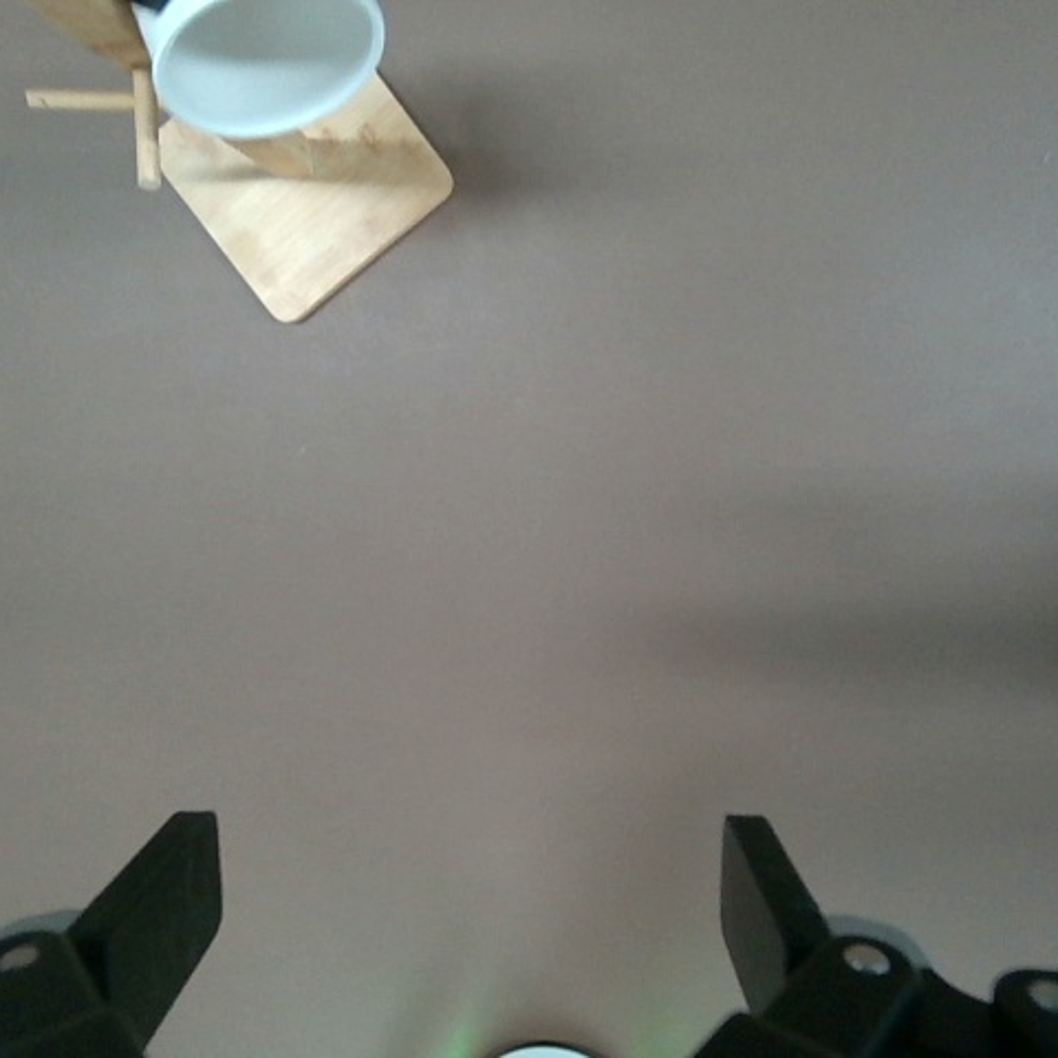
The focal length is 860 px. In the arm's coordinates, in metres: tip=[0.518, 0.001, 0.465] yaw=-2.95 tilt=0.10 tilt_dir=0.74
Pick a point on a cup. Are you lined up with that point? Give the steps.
Cup: pixel (241, 67)
Where the gripper would land: (566, 532)
Gap right in the image ≈ -0.113 m
Gap up in the image ≈ 0.223 m
Image right, in the arm's axes = (cos(yaw), sin(yaw)) = (cos(-2.95), sin(-2.95)) = (-0.982, -0.190)
Image up, in the arm's axes = (-sin(yaw), cos(yaw)) = (0.190, -0.982)
Move = gap right × image right + gap up × image up = -0.113 × (-0.982, -0.190) + 0.223 × (0.190, -0.982) = (0.153, -0.198) m
Goal = tip + move = (0.518, 0.001) + (0.153, -0.198) = (0.671, -0.197) m
Distance to move = √(0.153² + (-0.198)²) = 0.250 m
Lined up (within 0.02 m)? 0.250 ≥ 0.02, so no
